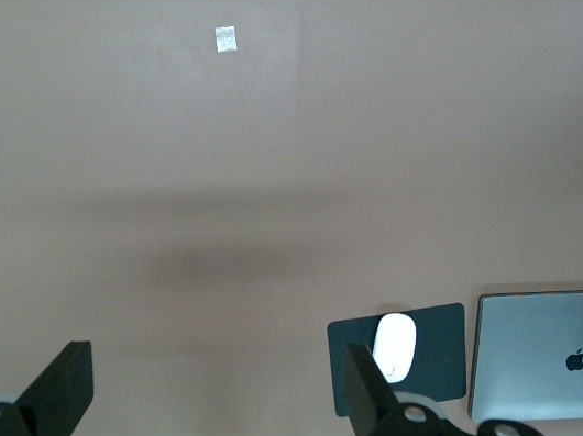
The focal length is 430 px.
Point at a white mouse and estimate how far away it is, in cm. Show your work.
Location: (394, 343)
Edges: (374, 345), (414, 350)
Size in pixels = √((414 − 374)² + (350 − 345)²) = 40 px
True size ≈ 6.0 cm
Distance = focal length × true size ÷ size in pixels = 430 × 6.0 ÷ 40 = 64.5 cm
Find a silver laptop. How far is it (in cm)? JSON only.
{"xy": [534, 345], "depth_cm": 64.4}
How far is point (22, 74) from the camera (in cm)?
53.5
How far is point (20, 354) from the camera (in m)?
0.610
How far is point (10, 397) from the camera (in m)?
0.620
